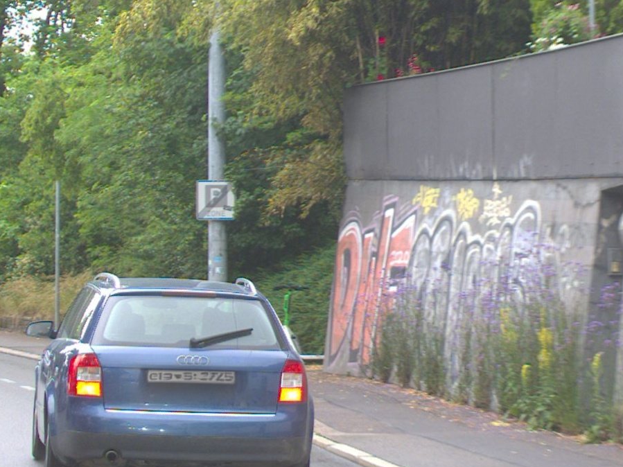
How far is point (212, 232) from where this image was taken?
36.5 metres

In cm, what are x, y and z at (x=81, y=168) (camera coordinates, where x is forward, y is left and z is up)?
(4893, 472, 132)

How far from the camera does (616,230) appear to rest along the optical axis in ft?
67.9

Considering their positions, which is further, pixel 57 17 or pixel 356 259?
pixel 57 17

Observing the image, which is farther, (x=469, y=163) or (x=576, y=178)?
(x=469, y=163)

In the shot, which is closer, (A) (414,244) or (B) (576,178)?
(B) (576,178)

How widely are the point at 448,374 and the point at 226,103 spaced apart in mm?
14072

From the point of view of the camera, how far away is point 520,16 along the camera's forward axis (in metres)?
31.1

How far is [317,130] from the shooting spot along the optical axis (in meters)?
37.3

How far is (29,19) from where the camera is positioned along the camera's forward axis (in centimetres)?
6336

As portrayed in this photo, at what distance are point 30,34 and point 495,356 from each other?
39.2 meters

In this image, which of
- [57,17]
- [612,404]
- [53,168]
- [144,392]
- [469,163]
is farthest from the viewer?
[57,17]

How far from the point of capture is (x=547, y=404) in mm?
21278

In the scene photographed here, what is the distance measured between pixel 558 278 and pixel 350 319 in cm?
883

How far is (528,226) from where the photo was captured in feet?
77.9

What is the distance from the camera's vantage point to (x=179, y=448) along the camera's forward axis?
14.3m

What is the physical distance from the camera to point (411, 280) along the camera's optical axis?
91.7ft

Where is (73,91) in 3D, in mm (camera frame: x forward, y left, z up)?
(48268, 4817, 2867)

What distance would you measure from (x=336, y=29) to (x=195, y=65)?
868 centimetres

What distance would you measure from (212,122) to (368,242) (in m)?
9.31

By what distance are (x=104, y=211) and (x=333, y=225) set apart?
9442mm

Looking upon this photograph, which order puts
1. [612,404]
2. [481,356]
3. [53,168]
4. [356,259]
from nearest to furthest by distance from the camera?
[612,404], [481,356], [356,259], [53,168]

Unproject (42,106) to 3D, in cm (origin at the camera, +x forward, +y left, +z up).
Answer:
(5426, 613, 287)
